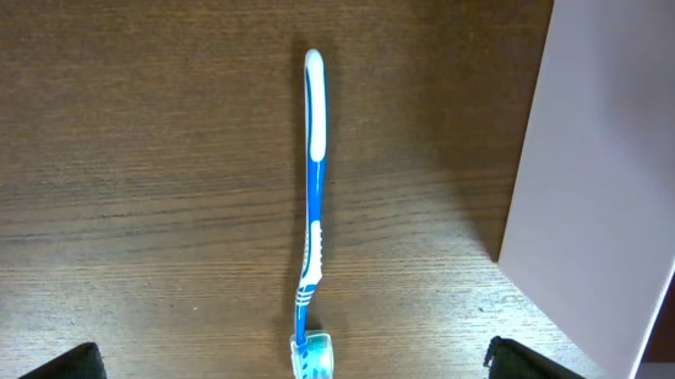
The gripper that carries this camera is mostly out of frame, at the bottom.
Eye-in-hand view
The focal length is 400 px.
1. tool tip to the blue toothbrush, distance please
(A) 12 in (B) 3 in (C) 23 in (D) 6 in
D
